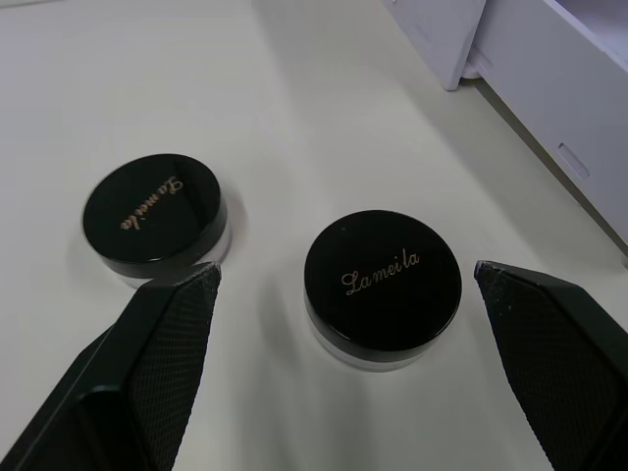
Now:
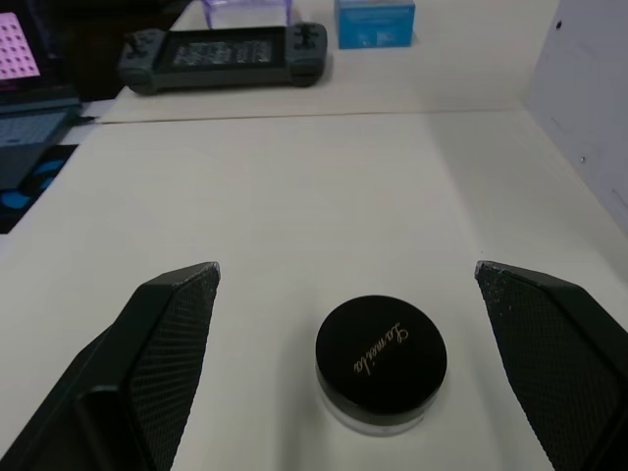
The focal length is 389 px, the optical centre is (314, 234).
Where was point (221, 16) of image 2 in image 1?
out of view
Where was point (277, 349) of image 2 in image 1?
[75, 254]
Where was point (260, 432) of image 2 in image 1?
[55, 333]
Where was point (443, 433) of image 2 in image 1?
[242, 292]
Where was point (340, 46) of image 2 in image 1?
out of view
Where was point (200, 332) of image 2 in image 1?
on the gripper
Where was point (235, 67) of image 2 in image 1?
out of view
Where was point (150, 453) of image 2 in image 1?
on the gripper
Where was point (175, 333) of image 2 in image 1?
on the gripper
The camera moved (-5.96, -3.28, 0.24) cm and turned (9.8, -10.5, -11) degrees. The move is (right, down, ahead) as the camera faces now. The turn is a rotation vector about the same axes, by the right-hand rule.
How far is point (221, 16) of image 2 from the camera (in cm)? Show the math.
In image 1: out of view, so can't triangulate
Estimated depth ~ 45.4 cm
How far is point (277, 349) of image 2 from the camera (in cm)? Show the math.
In image 1: (75, 254)
Lens distortion: small
Corrected for the turn = (75, 254) rotated by (-9.8, 10.5, 11) degrees = (156, 280)
Parallax in x = 156 - 277 = -121 px
Pixels from centre = 156 - 314 = -158 px
Depth = (focal length * move right - pixels from centre * move ahead) / parallax = (389 * (-5.96) - (-158) * 0.24) / (-121) = (-2318.44 - (-37.92)) / (-121) = -2280.52 / (-121) = 18.8 cm
